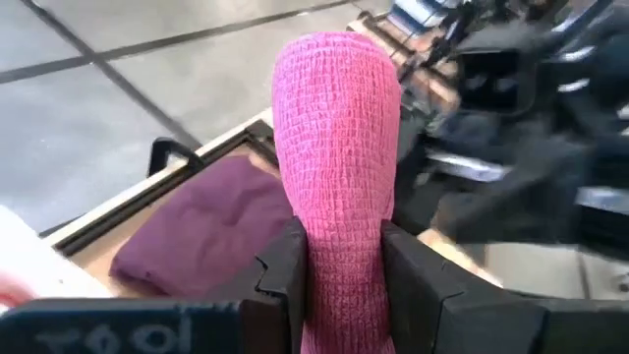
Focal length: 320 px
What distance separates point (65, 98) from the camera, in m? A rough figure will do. It's about 1.59 m away.
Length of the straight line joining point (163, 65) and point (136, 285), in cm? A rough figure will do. They're about 200 cm apart.
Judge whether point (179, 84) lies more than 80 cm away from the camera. yes
